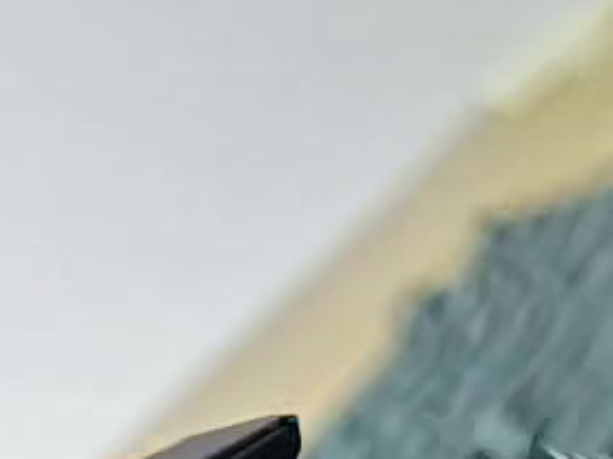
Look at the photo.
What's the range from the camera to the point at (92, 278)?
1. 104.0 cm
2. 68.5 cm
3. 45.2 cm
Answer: 2
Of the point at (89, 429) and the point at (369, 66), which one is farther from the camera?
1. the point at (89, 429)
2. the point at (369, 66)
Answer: 2
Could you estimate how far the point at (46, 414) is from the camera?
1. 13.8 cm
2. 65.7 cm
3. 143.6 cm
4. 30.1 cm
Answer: 2
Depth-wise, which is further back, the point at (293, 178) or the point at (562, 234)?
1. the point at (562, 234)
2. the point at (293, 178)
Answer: 2
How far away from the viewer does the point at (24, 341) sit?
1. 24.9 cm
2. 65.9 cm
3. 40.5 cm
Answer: 2
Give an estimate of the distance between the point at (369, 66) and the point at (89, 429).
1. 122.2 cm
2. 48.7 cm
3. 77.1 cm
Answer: 2
